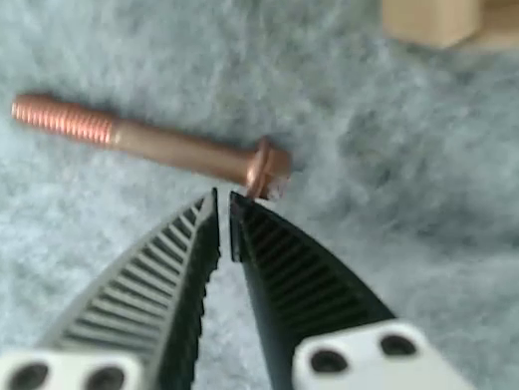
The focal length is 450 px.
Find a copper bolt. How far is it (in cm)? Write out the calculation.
Location: (151, 144)
Edge pixels: (30, 93), (287, 176)
Apparent span = √((287 − 30)² + (176 − 93)²) = 270 px
Physical span ≈ 7.2 cm
Distance = focal length × physical span ÷ apparent span = 450 × 7.2 ÷ 270 = 12.0 cm
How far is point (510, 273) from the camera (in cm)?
13.7
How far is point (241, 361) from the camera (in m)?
0.153
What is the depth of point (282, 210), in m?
0.133
